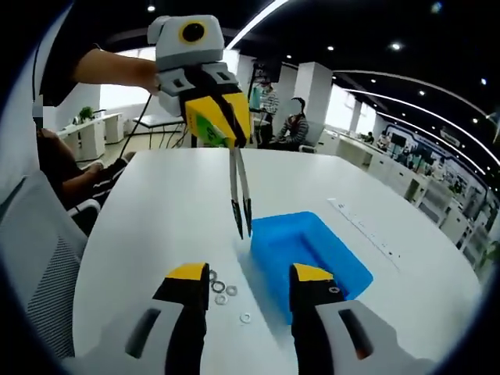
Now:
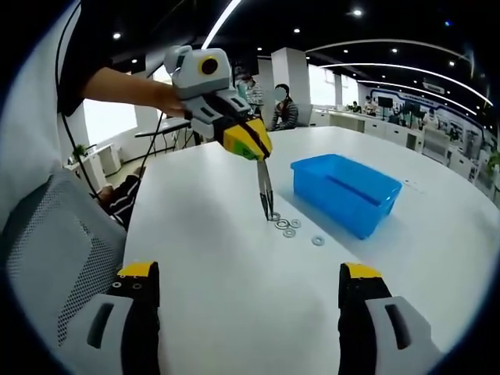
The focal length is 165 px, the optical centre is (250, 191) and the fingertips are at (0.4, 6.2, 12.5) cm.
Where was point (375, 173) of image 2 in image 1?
[348, 253]
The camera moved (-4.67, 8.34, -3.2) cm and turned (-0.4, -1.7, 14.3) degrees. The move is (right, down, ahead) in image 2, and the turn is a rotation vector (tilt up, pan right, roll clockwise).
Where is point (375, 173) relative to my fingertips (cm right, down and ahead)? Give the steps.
In image 1: (348, 253)
Lens distortion: too large to triangulate
Depth by eye ≈ 22.5 cm
Right of the camera ≈ 21.5 cm
Down from the camera ≈ -3.1 cm
From the fingertips = (right, down, depth) - fingertips = (21.5, -3.1, 22.5) - (0.4, 6.2, 12.5) = (21.1, -9.3, 10.0) cm
Between the fingers? no
